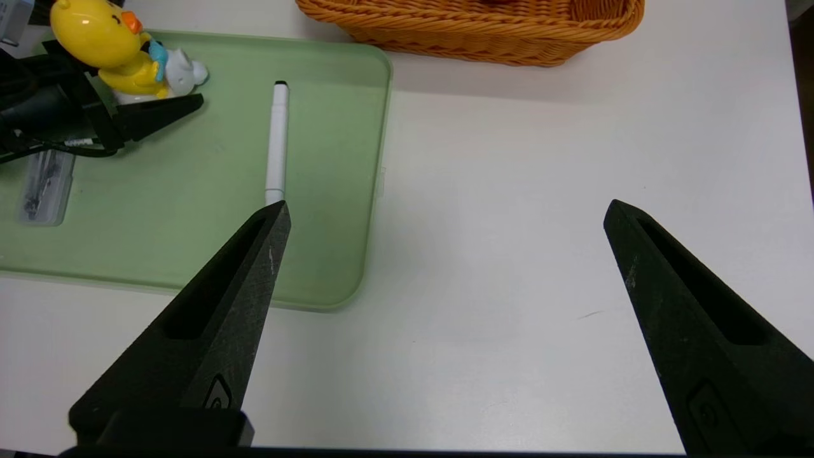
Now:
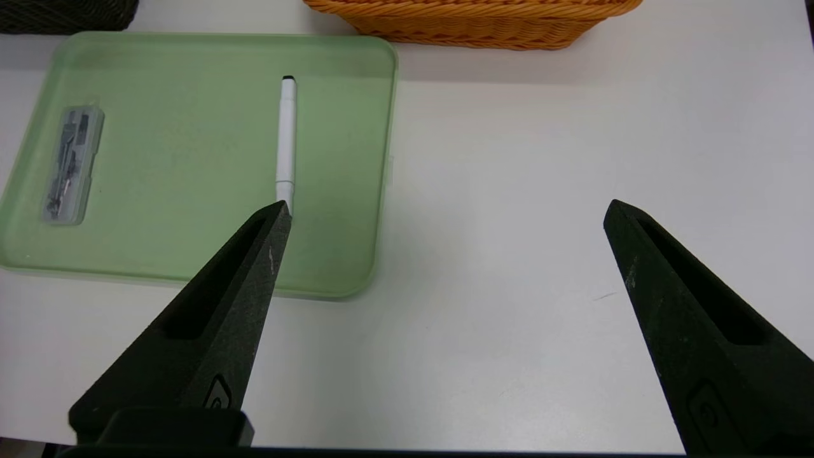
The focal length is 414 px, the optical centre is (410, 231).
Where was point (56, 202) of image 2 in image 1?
[34, 202]
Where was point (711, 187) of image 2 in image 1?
[694, 209]
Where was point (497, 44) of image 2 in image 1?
[492, 58]
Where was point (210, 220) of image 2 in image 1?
[198, 226]
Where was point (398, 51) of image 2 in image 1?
[393, 60]
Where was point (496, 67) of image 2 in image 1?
[491, 81]
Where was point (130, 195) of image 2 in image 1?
[114, 197]
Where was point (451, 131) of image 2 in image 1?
[444, 144]
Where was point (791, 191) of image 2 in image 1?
[768, 216]
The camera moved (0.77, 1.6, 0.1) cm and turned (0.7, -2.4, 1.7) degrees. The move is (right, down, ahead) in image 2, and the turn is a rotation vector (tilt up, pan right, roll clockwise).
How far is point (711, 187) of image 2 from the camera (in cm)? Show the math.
In image 1: (694, 209)
Lens distortion: small
Corrected for the turn = (694, 209) rotated by (-0.7, 2.4, -1.7) degrees = (719, 205)
Parallax in y = 205 − 187 = 18 px
Pixels from centre = 205 − 231 = -26 px
Depth = (focal length × move down − pixels from centre × move ahead) ÷ parallax = (414 × 1.6 − (-26) × 0.1) ÷ 18 = (662.4 − (-2.6)) ÷ 18 = 665 ÷ 18 = 36.9 cm
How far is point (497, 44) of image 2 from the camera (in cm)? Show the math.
In image 1: (492, 58)
Lens distortion: small
Corrected for the turn = (492, 58) rotated by (-0.7, 2.4, -1.7) degrees = (505, 60)
Parallax in y = 60 − 44 = 16 px
Pixels from centre = 60 − 231 = -171 px
Depth = (focal length × move down − pixels from centre × move ahead) ÷ parallax = (414 × 1.6 − (-171) × 0.1) ÷ 16 = (662.4 − (-17.1)) ÷ 16 = 679.5 ÷ 16 = 42.5 cm
